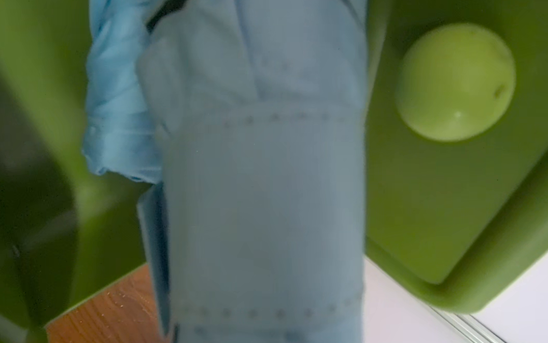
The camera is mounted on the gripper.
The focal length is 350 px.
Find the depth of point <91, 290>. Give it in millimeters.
201 mm.
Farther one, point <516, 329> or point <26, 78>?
Point <516, 329>.
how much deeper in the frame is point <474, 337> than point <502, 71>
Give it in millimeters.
556 mm.
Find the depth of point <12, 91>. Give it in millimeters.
156 mm.
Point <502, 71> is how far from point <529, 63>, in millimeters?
7 mm.
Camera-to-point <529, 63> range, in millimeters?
72 mm.
